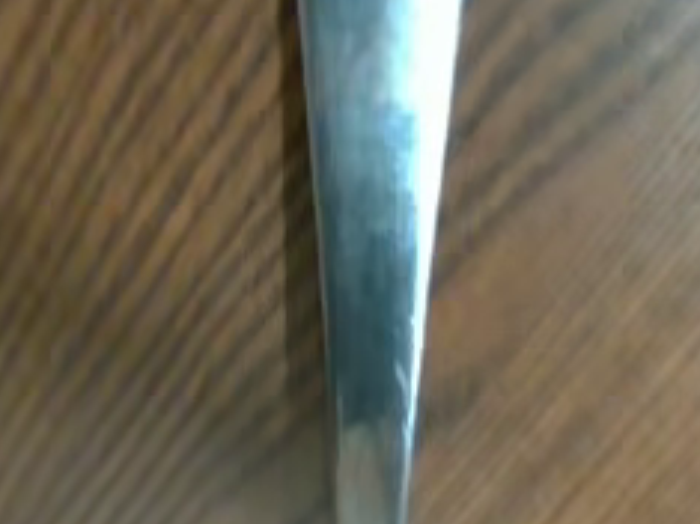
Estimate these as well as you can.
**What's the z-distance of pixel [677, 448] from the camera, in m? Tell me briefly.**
The distance between the lens and pixel [677, 448] is 0.127 m.

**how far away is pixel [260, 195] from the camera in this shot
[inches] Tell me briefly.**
The distance between the lens and pixel [260, 195] is 4.3 in.

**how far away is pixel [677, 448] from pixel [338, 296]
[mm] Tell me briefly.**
The segment joining pixel [338, 296] and pixel [677, 448] has a length of 52 mm.

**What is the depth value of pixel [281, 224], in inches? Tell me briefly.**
Along the camera's viewing axis, pixel [281, 224] is 4.4 in out.

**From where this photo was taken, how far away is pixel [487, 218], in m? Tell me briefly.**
Pixel [487, 218] is at a depth of 0.113 m.

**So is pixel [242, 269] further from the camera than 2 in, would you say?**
yep

